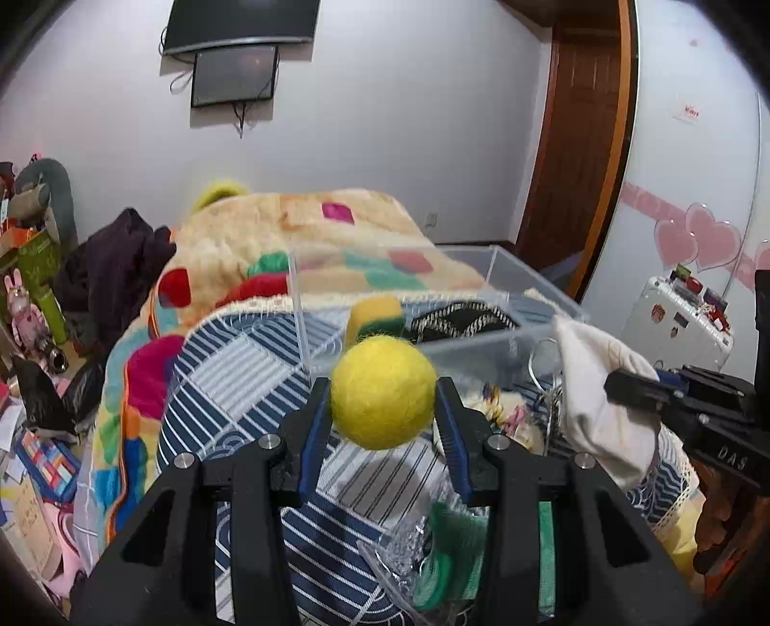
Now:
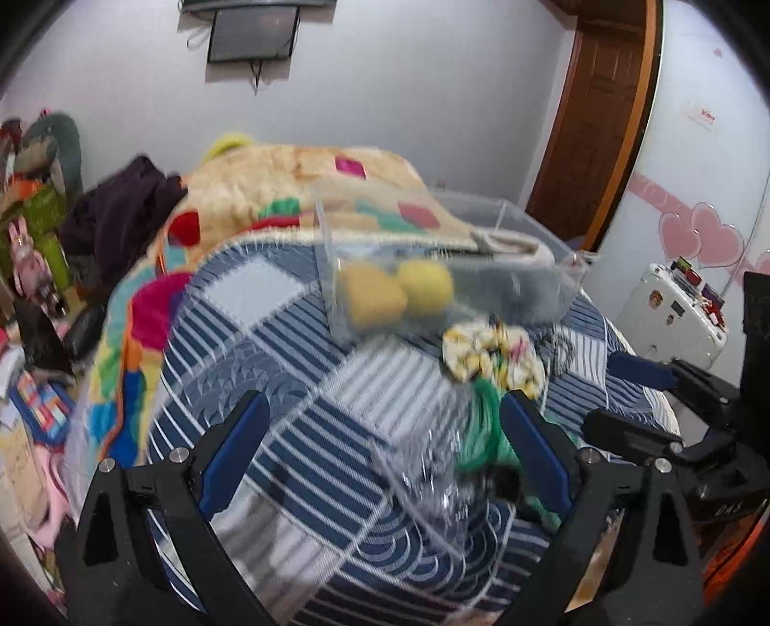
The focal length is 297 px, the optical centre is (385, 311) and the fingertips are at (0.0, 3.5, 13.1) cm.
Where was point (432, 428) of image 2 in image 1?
[422, 523]
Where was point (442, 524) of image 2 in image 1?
[434, 615]
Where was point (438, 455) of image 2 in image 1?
[427, 549]
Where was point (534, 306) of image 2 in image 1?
[532, 363]
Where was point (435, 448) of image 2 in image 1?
[424, 543]
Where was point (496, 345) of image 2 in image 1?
[491, 417]
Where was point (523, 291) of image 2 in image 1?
[519, 351]
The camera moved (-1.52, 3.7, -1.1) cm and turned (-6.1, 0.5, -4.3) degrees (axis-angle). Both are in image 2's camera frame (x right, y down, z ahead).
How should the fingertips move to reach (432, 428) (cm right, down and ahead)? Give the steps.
Match in image 1: (422, 523)
Lens distortion: too large to triangulate
Depth by eye ≈ 15.4 cm
Right of the camera ≈ 2.6 cm
Down from the camera ≈ 6.5 cm
Offset = (right, down, depth) − fingertips = (2.6, 6.5, 15.4) − (0.0, 3.5, 13.1) = (2.6, 3.0, 2.3) cm
Between the fingers? no
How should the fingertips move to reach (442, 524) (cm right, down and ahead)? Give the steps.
Match in image 1: (434, 615)
Lens distortion: too large to triangulate
Depth by eye ≈ 11.2 cm
Right of the camera ≈ 2.7 cm
Down from the camera ≈ 10.1 cm
Offset = (right, down, depth) − fingertips = (2.7, 10.1, 11.2) − (0.0, 3.5, 13.1) = (2.7, 6.6, -1.9) cm
Between the fingers? no
